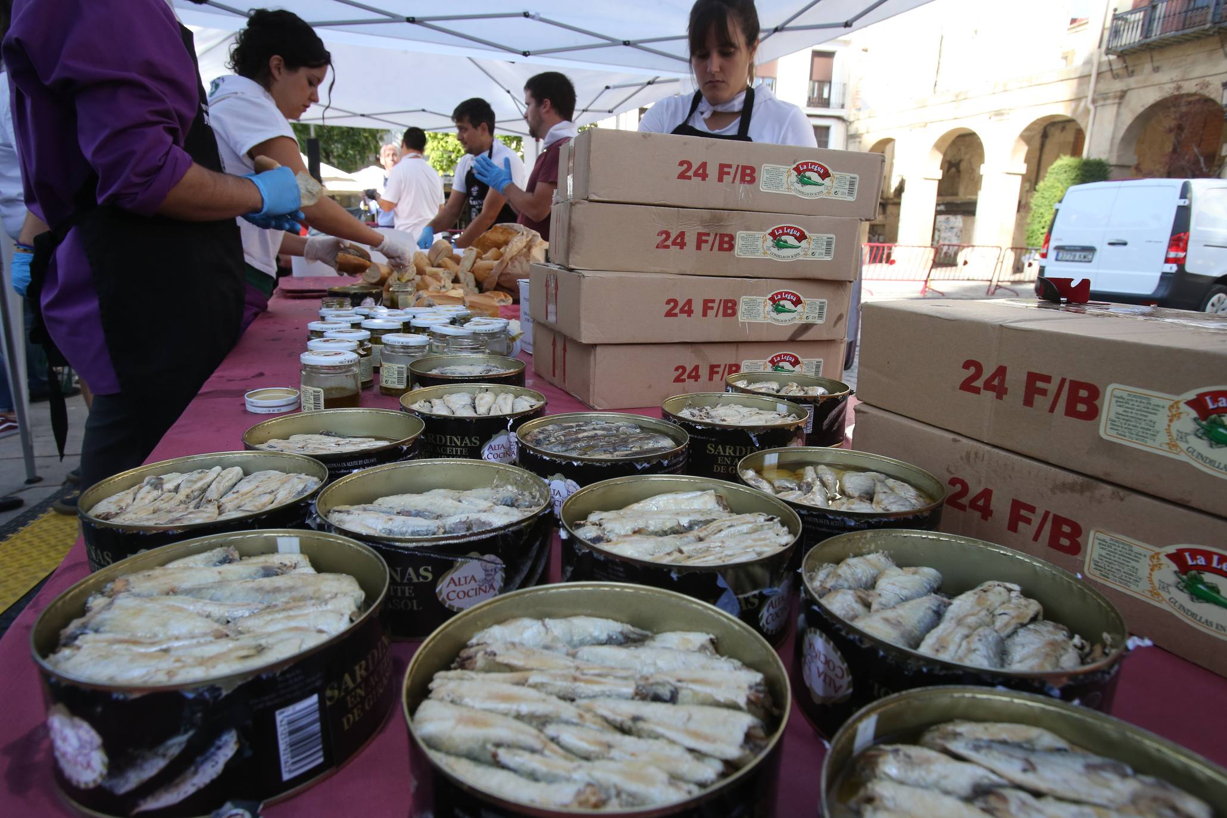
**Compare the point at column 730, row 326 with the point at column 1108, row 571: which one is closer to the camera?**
The point at column 1108, row 571.

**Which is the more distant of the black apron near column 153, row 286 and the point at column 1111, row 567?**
The black apron near column 153, row 286.

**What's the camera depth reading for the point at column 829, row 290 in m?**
1.36m.

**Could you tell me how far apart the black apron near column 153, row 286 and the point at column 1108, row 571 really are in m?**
1.36m.

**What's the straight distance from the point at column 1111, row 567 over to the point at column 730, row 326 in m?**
0.67m.

